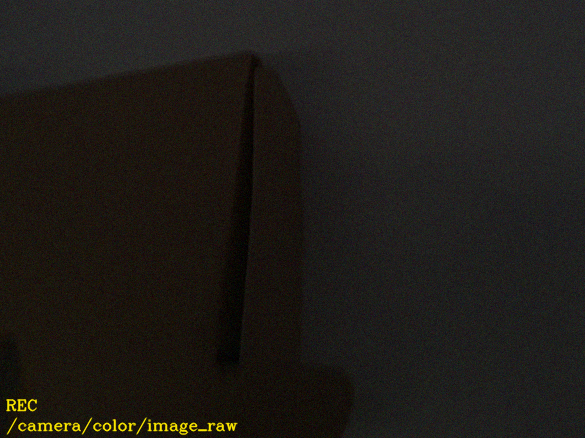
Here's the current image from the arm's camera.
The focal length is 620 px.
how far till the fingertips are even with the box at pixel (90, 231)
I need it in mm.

91 millimeters

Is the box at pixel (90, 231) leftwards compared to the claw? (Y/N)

Y

